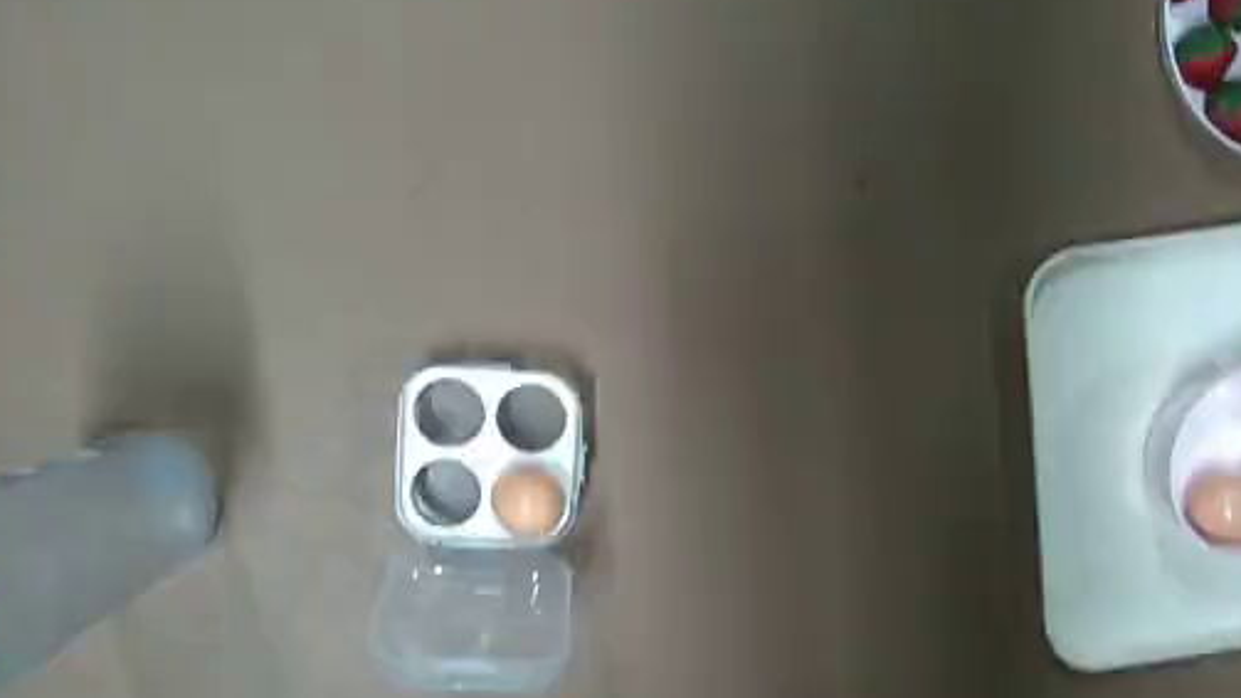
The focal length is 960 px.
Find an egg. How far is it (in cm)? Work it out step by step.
Pixel: (1237, 504)
Opposite edges: (1238, 472), (1238, 546)
Span in pixels = 546 − 472 = 74 px
Physical span ≈ 4.5 cm
Depth = focal length × physical span ÷ span in pixels = 960 × 4.5 ÷ 74 = 58.4 cm
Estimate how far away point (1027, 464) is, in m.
0.596
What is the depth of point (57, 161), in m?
0.542
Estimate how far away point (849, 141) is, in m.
0.561
